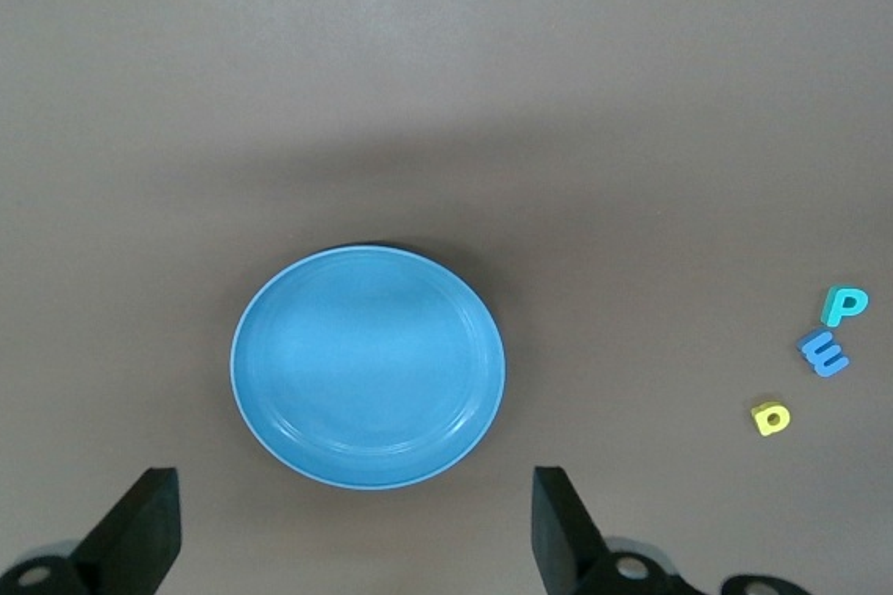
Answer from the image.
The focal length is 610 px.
[request] does the gripper's pointing line pass within 3 cm of the blue plate at (368,365)
Return a boolean.
[reply] false
[request] How far should the end effector advance along its axis to be level with the blue plate at (368,365) in centimeters? A rough figure will do. Tell me briefly.
[reply] Around 29 cm to go.
